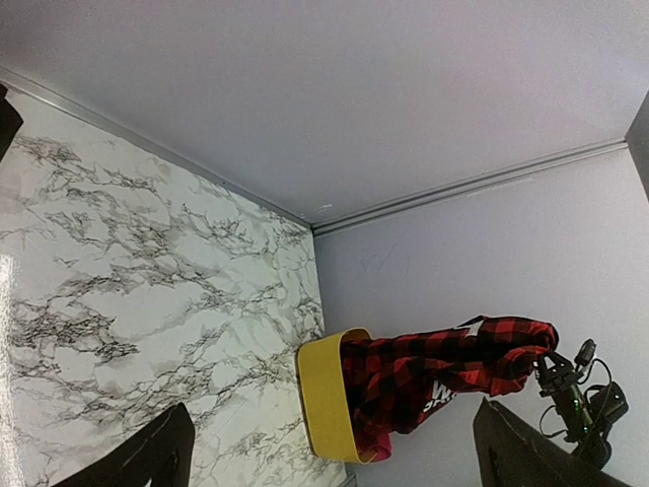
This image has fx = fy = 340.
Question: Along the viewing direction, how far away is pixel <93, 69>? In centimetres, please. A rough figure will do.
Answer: 34 cm

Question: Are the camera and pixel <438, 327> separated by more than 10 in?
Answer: yes

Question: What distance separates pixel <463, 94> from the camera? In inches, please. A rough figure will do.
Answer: 20 in

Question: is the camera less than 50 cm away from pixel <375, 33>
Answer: yes

